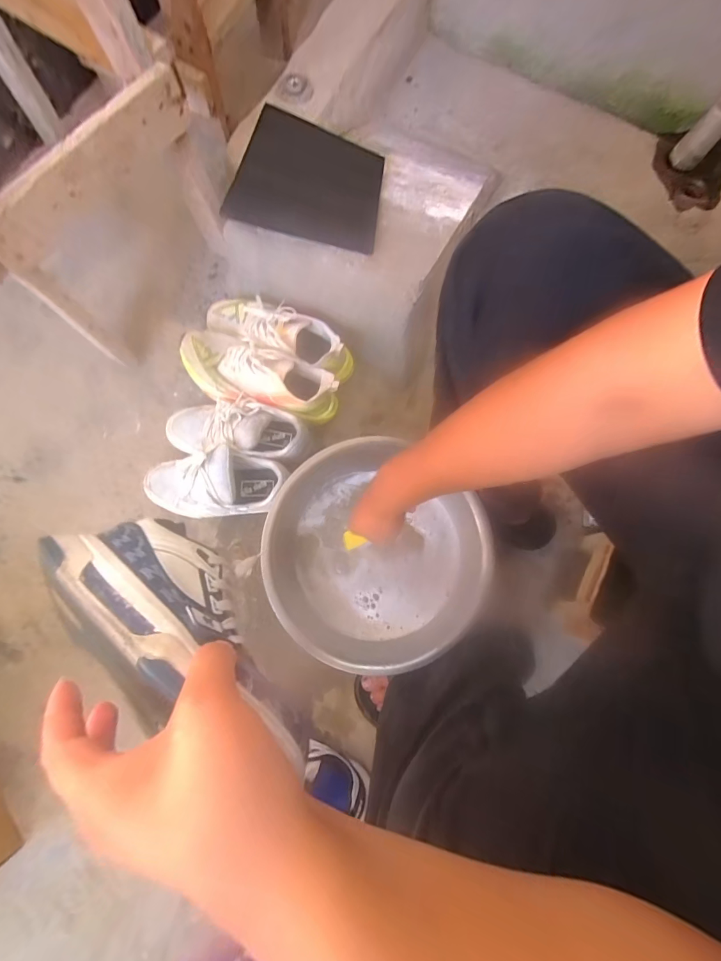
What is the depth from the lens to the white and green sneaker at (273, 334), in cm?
76.5
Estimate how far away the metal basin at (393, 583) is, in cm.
68.5
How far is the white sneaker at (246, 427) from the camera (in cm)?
72.9
